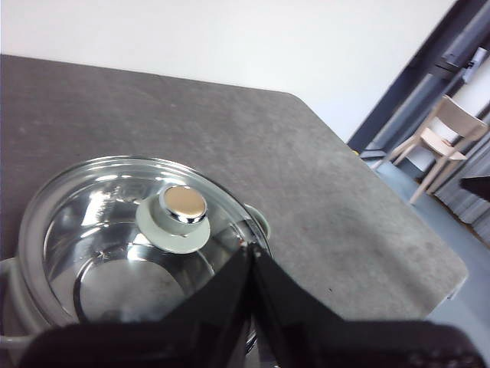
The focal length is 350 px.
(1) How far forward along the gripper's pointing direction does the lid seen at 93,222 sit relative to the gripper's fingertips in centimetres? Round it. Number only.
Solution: 23
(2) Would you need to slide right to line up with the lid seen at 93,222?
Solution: Nope.
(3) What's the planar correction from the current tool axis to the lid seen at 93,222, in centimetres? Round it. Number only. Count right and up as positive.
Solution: [-17, -10]
